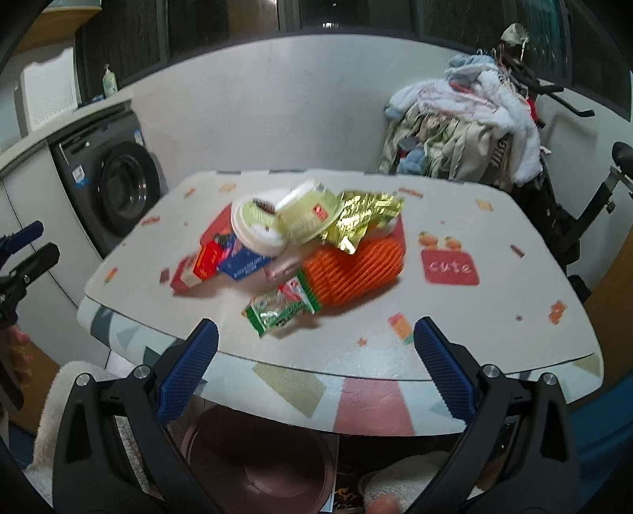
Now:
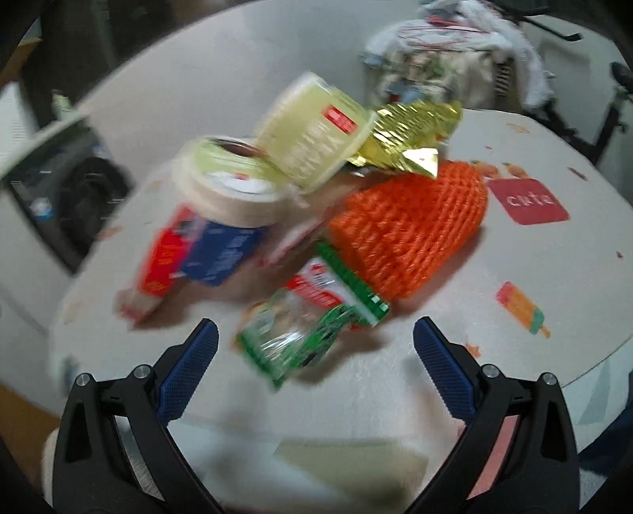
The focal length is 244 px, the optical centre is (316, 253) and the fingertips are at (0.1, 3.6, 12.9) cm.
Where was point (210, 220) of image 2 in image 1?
[244, 245]
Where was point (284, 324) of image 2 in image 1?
[273, 306]
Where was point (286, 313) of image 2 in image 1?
[274, 301]
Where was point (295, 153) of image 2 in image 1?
[295, 224]
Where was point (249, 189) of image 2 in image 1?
[270, 236]
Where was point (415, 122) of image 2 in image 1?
[365, 214]
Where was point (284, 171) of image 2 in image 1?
[288, 230]
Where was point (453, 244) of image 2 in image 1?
[365, 286]
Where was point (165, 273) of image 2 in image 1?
[212, 266]
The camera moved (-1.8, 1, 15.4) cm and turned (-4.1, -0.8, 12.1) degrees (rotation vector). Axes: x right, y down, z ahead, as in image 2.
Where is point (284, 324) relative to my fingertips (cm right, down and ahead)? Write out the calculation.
Match in image 1: (273, 306)
Lens distortion: small
Without the rotation = (273, 306) rotated by (4.1, 0.8, -12.1) degrees = (287, 295)
Shift in y = 295 - 324 = -29 px
Pixels from centre = 295 - 253 = 42 px
Depth = (focal length · move down - pixels from centre · move ahead) / shift = (244 · 1 - 42 · 15.4) / (-29) = (244 - 646.8) / (-29) = -402.8 / (-29) = 13.9 cm
Right of the camera ≈ -1.9 cm
Down from the camera ≈ 4.2 cm
From the fingertips = (right, down, depth) - fingertips = (-1.9, 4.2, 13.9) - (0.1, 3.6, 12.9) = (-2.0, 0.6, 1.0) cm
Between the fingers? maybe
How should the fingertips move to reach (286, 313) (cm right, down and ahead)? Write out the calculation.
Match in image 1: (274, 301)
Lens distortion: small
Without the rotation = (274, 301) rotated by (4.1, 0.8, -12.1) degrees = (287, 290)
Shift in y = 290 - 313 = -23 px
Pixels from centre = 290 - 253 = 37 px
Depth = (focal length · move down - pixels from centre · move ahead) / shift = (244 · 1 - 37 · 15.4) / (-23) = (244 - 569.8) / (-23) = -325.8 / (-23) = 14.2 cm
Right of the camera = (x - centre x) · depth / focal length = (286 - 316) · 14.2 / 244 = -1.7 cm
Down from the camera = (y - centre y) · depth / focal length = (313 - 253) · 14.2 / 244 = 3.5 cm
From the fingertips = (right, down, depth) - fingertips = (-1.7, 3.5, 14.2) - (0.1, 3.6, 12.9) = (-1.8, -0.1, 1.3) cm
Between the fingers? maybe
